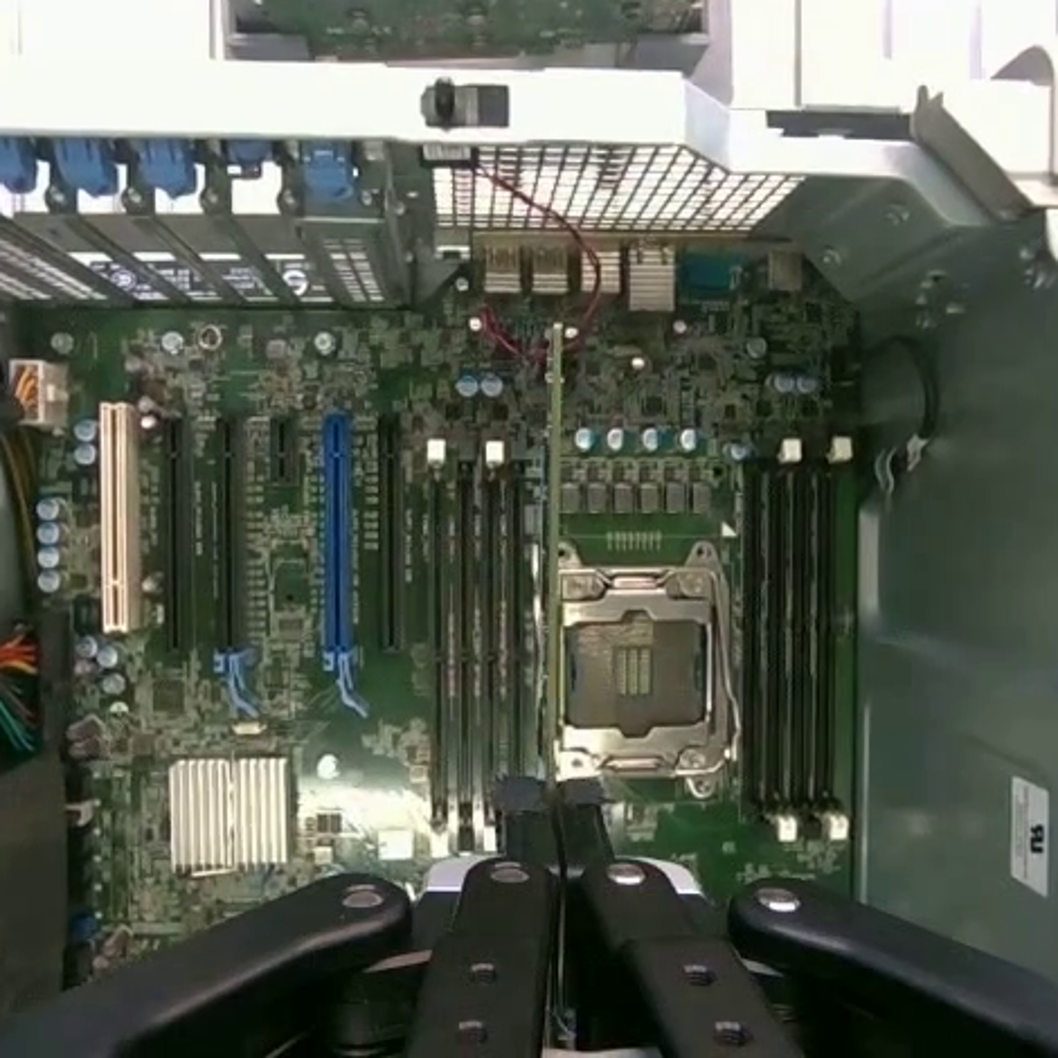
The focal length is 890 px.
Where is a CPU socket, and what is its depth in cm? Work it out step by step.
Pixel: (651, 710)
Edges: (647, 568), (647, 775)
Apparent span = 775 - 568 = 207 px
Actual span: about 8.2 cm
Distance from the camera = focal length * actual span / apparent span = 890 * 8.2 / 207 = 35.3 cm
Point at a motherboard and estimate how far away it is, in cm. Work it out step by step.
Pixel: (381, 563)
Edges: (77, 641), (854, 576)
Apparent span = sqrt((854 - 77)^2 + (641 - 576)^2) = 780 px
Actual span: about 30.5 cm
Distance from the camera = focal length * actual span / apparent span = 890 * 30.5 / 780 = 34.8 cm
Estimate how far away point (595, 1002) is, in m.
0.097
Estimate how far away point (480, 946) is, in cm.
8.9
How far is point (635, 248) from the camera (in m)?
0.320
